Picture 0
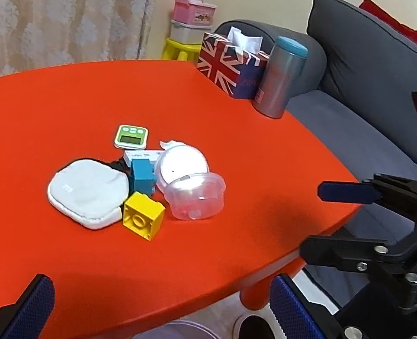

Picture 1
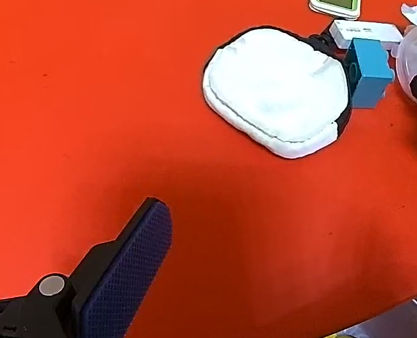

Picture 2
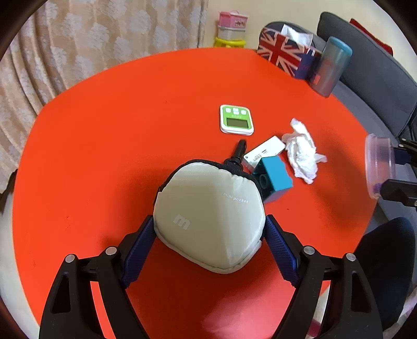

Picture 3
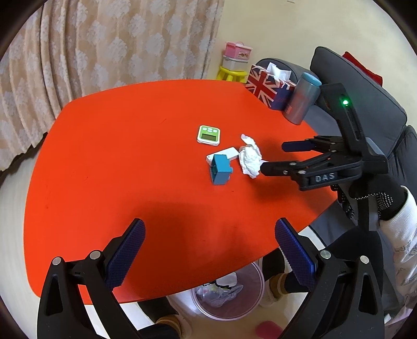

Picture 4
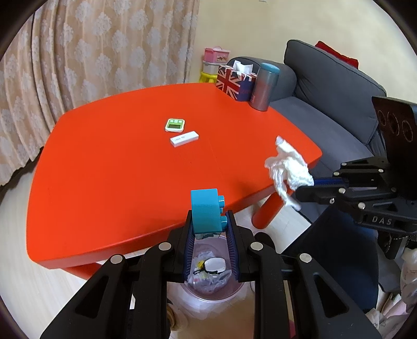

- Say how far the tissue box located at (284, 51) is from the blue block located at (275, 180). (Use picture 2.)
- about 37.9 centimetres
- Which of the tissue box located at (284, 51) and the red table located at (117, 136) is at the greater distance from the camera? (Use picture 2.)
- the tissue box
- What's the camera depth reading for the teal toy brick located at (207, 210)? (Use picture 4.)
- about 10.7 centimetres
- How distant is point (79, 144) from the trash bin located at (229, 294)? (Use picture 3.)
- about 60.3 centimetres
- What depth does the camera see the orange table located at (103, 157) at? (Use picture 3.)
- about 22.2 centimetres
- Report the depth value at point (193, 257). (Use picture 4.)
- about 54.5 centimetres
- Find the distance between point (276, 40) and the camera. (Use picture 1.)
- about 22.5 centimetres
